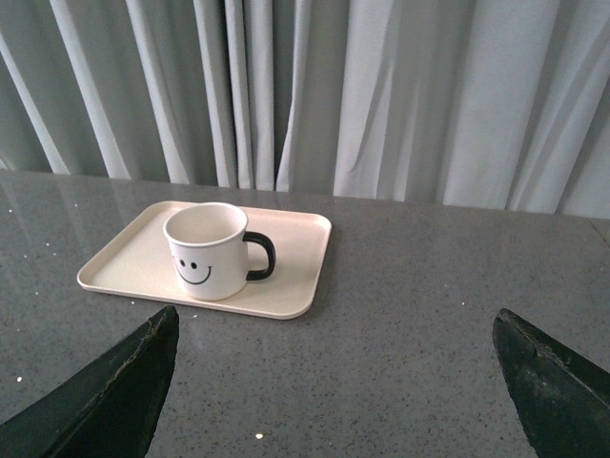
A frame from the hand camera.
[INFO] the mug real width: 10.4 centimetres
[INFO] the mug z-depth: 48.7 centimetres
